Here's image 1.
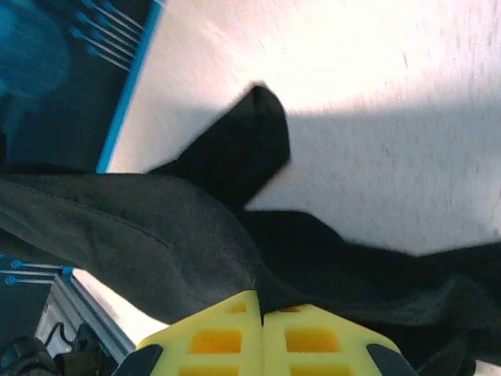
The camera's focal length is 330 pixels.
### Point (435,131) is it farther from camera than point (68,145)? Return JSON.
{"answer": false}

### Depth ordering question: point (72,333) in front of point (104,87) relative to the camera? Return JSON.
{"answer": true}

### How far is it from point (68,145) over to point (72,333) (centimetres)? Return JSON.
{"answer_cm": 39.9}

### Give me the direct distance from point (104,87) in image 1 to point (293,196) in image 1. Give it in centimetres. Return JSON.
{"answer_cm": 61.7}

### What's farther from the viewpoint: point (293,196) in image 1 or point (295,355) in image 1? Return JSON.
{"answer": "point (293,196) in image 1"}

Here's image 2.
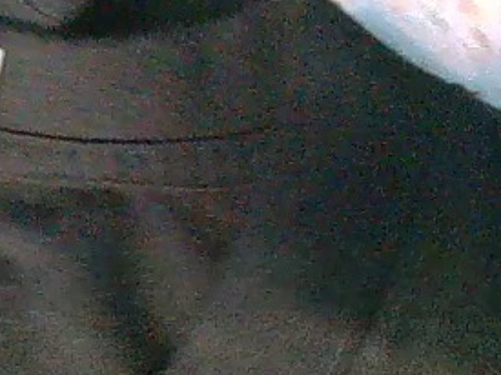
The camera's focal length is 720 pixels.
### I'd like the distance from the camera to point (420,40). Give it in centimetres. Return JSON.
{"answer_cm": 12.4}

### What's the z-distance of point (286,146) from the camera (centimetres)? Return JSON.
{"answer_cm": 13.3}

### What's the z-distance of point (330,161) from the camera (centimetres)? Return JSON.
{"answer_cm": 13.0}

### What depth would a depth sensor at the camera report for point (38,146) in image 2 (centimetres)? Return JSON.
{"answer_cm": 14.2}

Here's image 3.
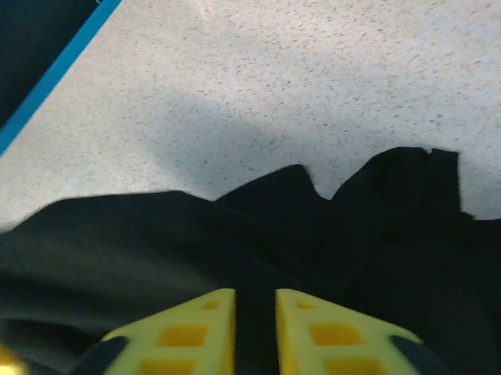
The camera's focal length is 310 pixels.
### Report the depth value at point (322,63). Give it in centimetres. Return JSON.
{"answer_cm": 36.8}

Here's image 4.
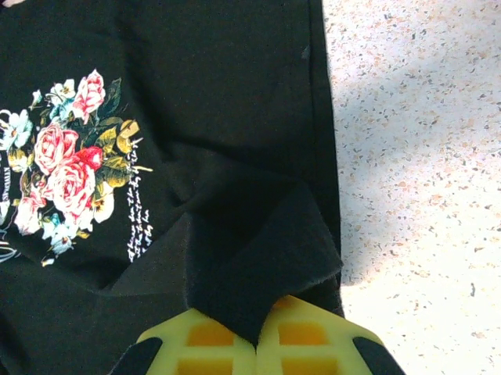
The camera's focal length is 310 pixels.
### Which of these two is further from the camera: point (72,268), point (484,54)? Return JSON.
{"answer": "point (72,268)"}

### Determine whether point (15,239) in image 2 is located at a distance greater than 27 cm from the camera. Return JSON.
{"answer": false}

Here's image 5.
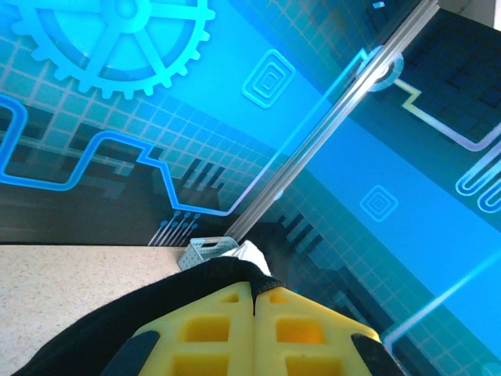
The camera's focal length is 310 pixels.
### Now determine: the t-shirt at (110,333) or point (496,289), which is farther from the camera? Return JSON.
{"answer": "point (496,289)"}

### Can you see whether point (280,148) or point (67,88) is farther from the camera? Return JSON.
{"answer": "point (280,148)"}

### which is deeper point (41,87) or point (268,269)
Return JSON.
{"answer": "point (268,269)"}

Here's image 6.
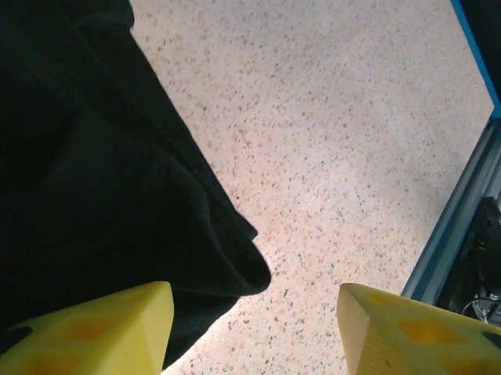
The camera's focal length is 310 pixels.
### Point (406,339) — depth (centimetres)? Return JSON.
{"answer_cm": 6.1}

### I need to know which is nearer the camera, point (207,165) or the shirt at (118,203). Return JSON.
{"answer": "shirt at (118,203)"}

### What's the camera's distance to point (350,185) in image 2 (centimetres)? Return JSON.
{"answer_cm": 12.9}

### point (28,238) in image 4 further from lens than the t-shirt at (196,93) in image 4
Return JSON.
{"answer": true}

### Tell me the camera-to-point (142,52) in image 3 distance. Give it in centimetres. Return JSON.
{"answer_cm": 50.3}

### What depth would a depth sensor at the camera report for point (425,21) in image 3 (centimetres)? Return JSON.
{"answer_cm": 33.9}

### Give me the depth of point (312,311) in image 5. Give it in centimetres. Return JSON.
{"answer_cm": 7.2}

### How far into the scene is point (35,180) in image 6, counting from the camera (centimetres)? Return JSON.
{"answer_cm": 12.7}

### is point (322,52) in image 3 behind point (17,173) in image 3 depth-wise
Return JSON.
{"answer": false}

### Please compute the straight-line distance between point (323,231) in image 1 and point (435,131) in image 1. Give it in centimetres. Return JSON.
{"answer_cm": 13.8}

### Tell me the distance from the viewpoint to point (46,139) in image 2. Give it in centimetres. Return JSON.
{"answer_cm": 14.2}

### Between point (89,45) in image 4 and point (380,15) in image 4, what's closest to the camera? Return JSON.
{"answer": "point (380,15) in image 4"}

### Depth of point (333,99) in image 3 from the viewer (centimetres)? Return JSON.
{"answer_cm": 34.5}

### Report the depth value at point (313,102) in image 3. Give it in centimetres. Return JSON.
{"answer_cm": 35.3}

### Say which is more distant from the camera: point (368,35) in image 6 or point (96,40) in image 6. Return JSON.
{"answer": "point (368,35) in image 6"}

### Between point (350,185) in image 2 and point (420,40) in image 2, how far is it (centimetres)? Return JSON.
{"answer_cm": 2.8}

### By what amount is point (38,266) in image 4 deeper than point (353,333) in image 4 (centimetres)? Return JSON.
{"answer_cm": 26.3}

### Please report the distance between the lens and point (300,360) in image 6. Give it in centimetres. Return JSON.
{"answer_cm": 20.0}

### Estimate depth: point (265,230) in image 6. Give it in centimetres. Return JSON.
{"answer_cm": 20.0}

